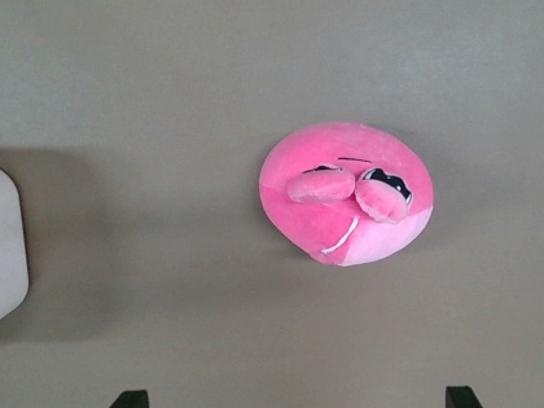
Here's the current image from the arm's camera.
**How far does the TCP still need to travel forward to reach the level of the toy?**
The toy: 0.300 meters.

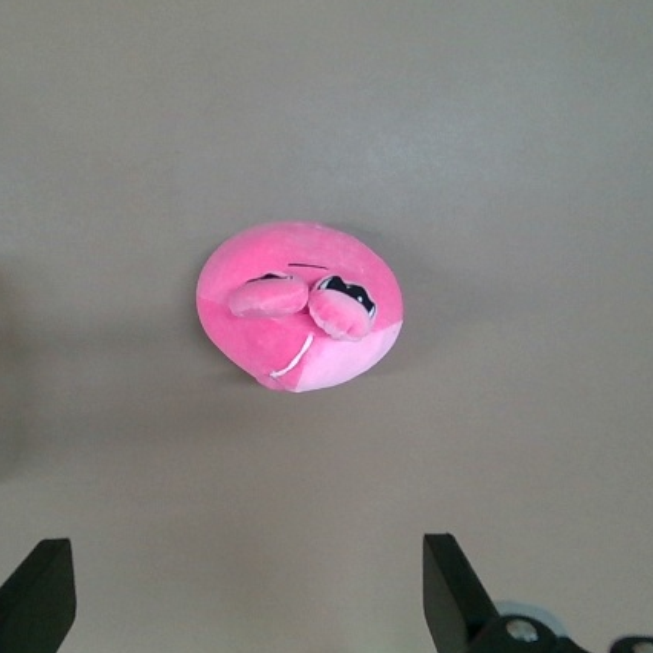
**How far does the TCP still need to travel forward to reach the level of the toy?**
The toy: 0.294 meters.

